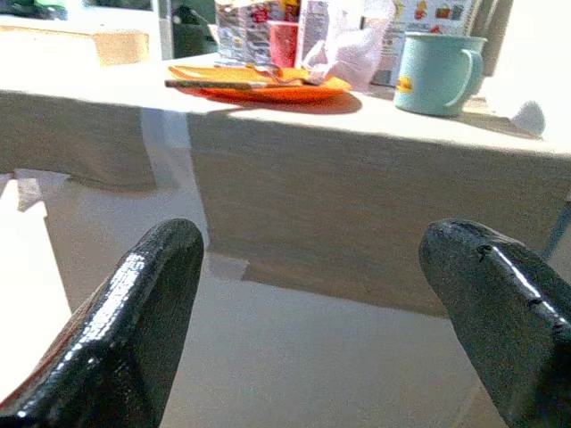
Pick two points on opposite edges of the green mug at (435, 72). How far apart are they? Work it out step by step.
Real span ≈ 8.7 cm
Edge pixels: (400, 67), (480, 80)
Span in pixels = √((480 − 400)² + (80 − 67)²) = 81 px
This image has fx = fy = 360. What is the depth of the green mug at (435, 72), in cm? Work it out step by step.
Distance from the camera = focal length × real span ÷ span in pixels = 360 × 8.7 ÷ 81 = 38.7 cm
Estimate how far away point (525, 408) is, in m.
0.066
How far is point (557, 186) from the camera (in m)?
0.298
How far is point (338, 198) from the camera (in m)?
0.342
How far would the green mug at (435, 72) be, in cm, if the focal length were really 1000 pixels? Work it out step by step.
Distance from the camera = focal length × real span ÷ span in pixels = 1000 × 8.7 ÷ 81 = 107.4 cm
